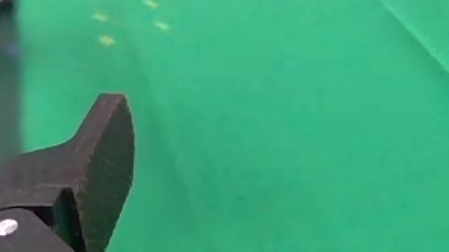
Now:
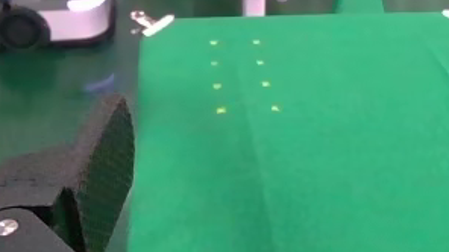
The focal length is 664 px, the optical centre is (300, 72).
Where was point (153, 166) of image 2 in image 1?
[41, 113]
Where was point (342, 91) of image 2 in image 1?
out of view
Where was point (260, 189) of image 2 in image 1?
[153, 111]
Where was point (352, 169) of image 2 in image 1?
[246, 71]
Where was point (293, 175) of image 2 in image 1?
[187, 90]
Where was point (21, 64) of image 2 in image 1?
out of view
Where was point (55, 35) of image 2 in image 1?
out of view
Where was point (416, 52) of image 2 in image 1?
out of view
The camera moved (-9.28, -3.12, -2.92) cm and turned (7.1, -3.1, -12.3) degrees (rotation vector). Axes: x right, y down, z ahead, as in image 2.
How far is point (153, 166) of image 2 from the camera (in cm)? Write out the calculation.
In image 1: (41, 113)
Lens distortion: small
Corrected for the turn = (41, 113) rotated by (-7.1, 3.1, 12.3) degrees = (67, 142)
Disparity in x = 67 - 153 = -86 px
Pixels from centre = 67 - 300 = -233 px
Depth = (focal length * move right - pixels from centre * move ahead) / disparity = (664 * (-9.28) - (-233) * (-2.92)) / (-86) = (-6161.92 - 680.36) / (-86) = -6842.28 / (-86) = 79.6 cm
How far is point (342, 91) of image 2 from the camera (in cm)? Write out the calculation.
In image 1: out of view, so can't triangulate
Depth: about 94.1 cm
